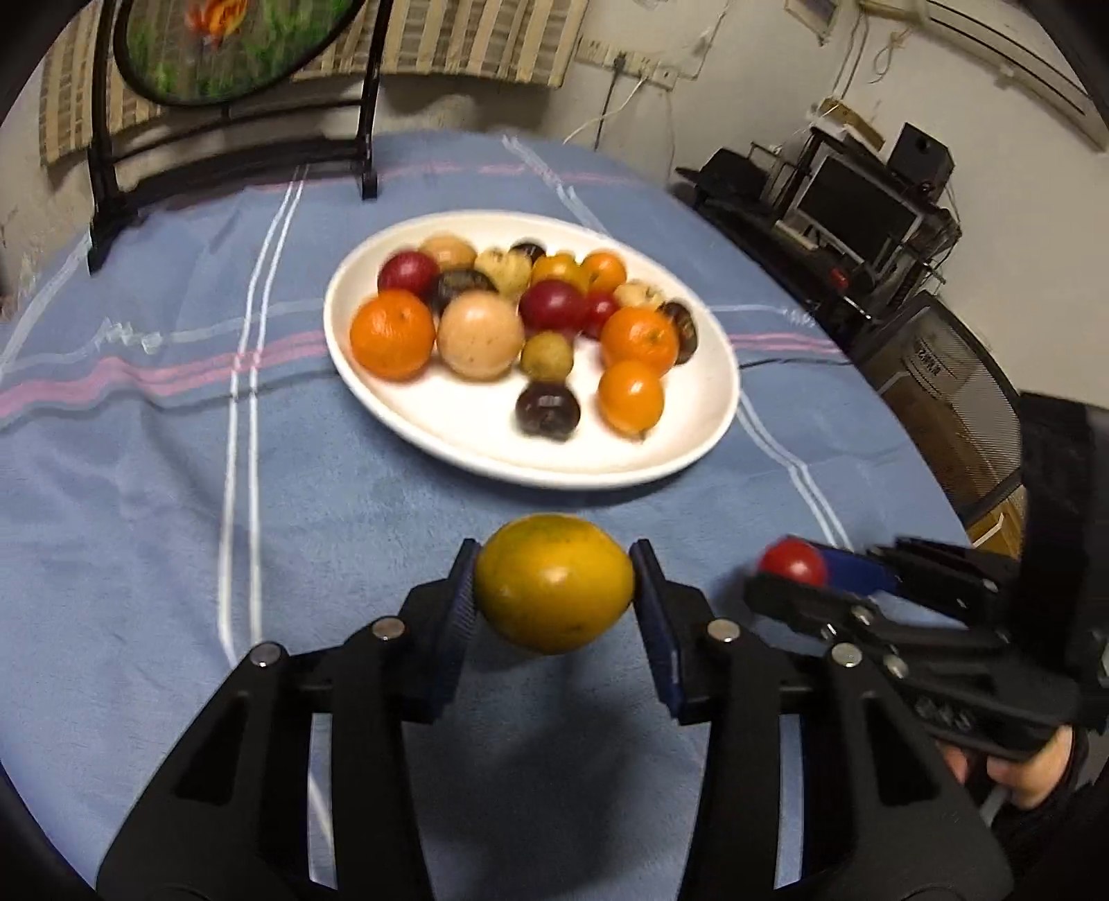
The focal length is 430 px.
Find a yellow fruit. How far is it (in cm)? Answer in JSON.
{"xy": [552, 580], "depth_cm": 9.6}
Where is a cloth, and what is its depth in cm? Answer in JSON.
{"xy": [202, 495], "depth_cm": 14.4}
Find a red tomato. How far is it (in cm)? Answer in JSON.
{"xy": [791, 558], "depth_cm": 14.1}
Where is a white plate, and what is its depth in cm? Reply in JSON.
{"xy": [464, 423], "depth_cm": 20.8}
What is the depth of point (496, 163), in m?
0.462
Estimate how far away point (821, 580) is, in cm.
13.9
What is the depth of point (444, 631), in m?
0.080
